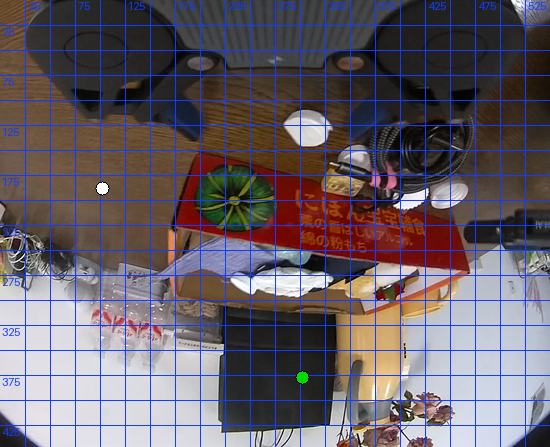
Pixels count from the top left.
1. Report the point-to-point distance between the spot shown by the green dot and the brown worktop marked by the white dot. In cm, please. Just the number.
52.1
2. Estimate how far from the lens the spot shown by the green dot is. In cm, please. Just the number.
45.9
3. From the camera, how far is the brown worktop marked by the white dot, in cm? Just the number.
24.6
